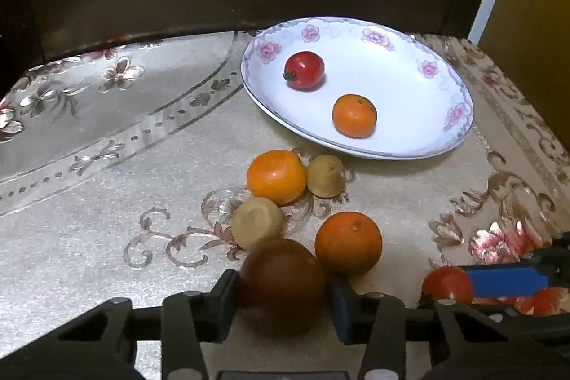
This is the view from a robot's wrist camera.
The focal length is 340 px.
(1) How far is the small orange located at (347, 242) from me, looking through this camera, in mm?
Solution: 158 millimetres
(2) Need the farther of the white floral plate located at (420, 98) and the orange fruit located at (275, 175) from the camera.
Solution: The white floral plate
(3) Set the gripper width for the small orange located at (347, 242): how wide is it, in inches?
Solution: 1.4 inches
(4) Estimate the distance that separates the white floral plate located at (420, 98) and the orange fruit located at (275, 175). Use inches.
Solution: 6.2 inches
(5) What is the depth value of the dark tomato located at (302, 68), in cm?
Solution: 23.4 centimetres
